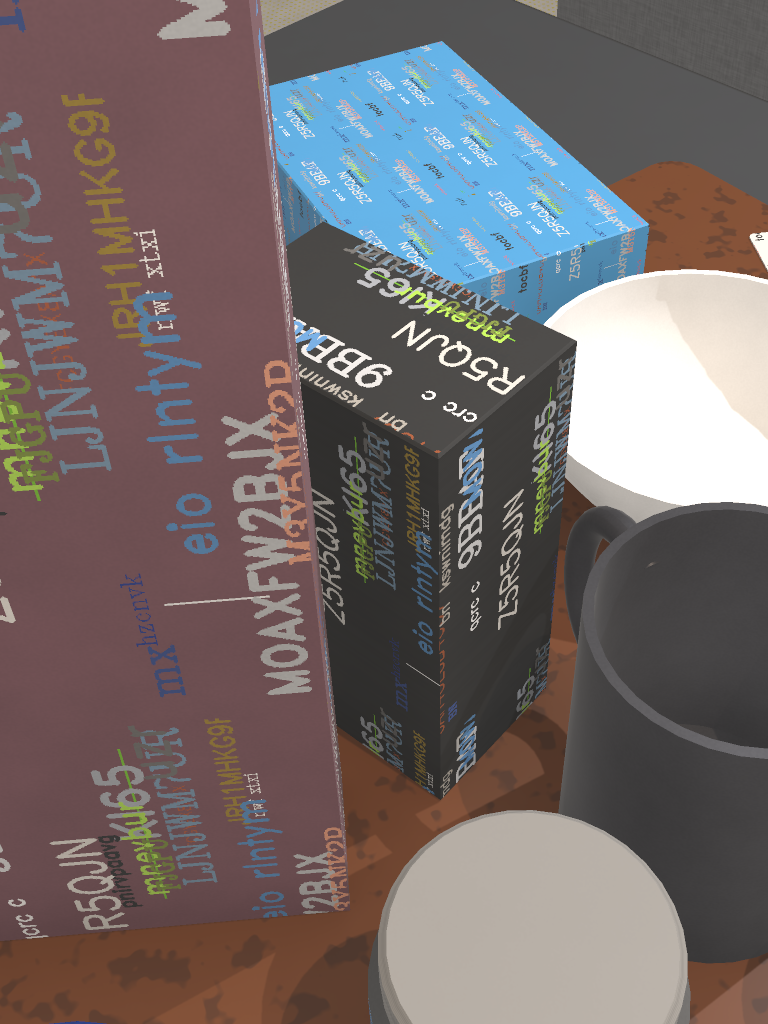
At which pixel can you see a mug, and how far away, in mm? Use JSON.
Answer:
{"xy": [698, 676], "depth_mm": 426}

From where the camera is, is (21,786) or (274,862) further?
(274,862)

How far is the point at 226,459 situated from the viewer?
265 millimetres

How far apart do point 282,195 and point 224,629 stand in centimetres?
35.9

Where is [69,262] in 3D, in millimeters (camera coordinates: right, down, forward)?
(-55, -44, 229)

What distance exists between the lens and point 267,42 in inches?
32.10

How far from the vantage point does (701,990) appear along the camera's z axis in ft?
1.26

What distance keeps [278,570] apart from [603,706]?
101 millimetres

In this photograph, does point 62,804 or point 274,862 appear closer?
point 62,804

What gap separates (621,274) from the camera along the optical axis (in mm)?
574

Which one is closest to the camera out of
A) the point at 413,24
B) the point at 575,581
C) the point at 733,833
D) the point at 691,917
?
the point at 733,833

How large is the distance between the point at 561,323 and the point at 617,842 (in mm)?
274

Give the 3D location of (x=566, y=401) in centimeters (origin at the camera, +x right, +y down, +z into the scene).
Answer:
(5.1, -3.1, 36.2)

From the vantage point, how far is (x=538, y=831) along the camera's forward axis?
30.7cm

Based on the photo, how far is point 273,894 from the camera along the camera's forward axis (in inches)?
15.53

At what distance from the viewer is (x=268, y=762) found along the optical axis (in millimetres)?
344

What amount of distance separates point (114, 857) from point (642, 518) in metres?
0.22

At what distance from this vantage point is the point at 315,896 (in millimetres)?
397
